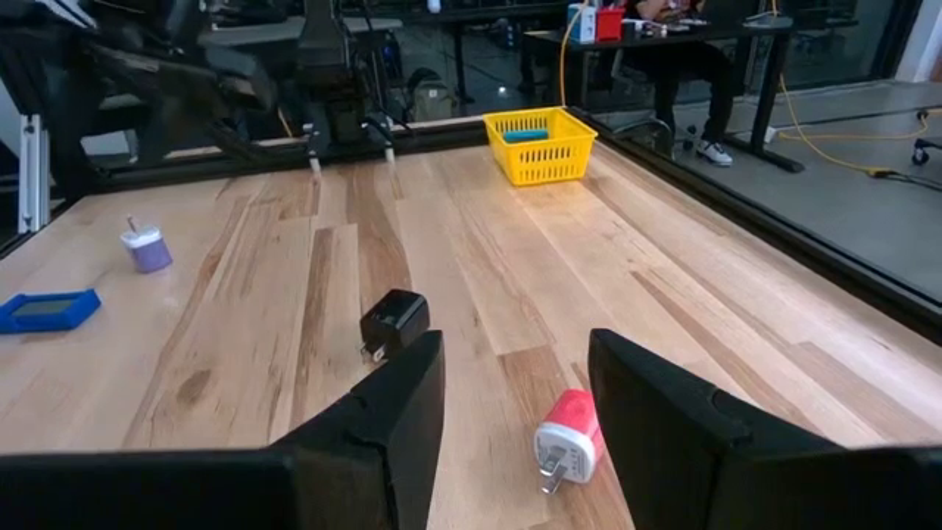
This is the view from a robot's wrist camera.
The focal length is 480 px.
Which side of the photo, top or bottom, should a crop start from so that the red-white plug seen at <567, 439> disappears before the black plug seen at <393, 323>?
Bottom
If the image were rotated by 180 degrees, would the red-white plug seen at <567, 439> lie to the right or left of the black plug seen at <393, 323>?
Left
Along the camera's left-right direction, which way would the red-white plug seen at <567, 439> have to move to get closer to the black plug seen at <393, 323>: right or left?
Left
